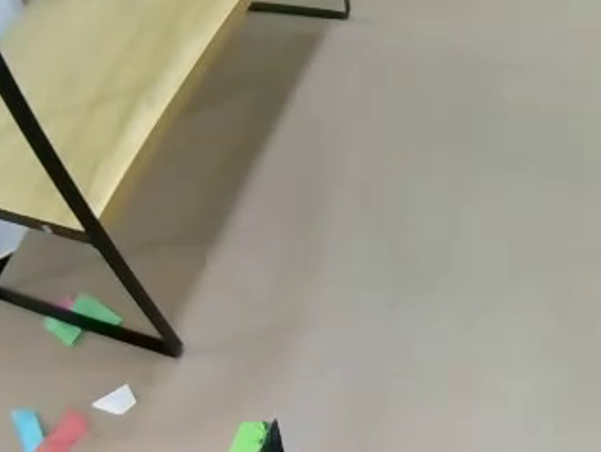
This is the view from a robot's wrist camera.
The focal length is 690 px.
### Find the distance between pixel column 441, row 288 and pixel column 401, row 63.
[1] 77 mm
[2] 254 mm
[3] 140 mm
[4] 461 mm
[2]

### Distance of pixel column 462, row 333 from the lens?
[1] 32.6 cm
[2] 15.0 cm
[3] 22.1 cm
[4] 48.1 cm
[4]

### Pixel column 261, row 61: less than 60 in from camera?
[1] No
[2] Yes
[2]

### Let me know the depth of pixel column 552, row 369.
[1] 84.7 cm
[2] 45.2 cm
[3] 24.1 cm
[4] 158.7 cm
[2]

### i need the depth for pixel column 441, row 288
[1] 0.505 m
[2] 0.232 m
[1]

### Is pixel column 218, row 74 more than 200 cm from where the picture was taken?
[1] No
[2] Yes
[1]

